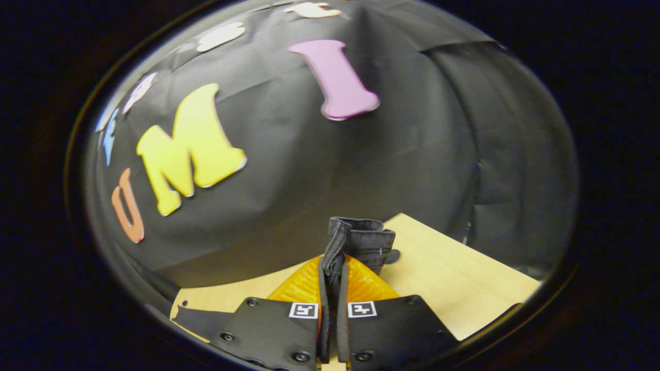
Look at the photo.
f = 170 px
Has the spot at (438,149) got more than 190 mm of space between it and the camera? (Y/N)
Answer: Y.
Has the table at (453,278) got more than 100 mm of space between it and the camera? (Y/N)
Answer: Y.
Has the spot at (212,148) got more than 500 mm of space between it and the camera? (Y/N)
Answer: N.
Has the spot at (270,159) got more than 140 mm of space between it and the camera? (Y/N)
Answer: Y.
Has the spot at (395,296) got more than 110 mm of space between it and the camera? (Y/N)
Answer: N.
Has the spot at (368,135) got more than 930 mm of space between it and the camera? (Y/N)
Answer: N.
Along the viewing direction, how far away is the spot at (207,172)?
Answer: ~320 mm.
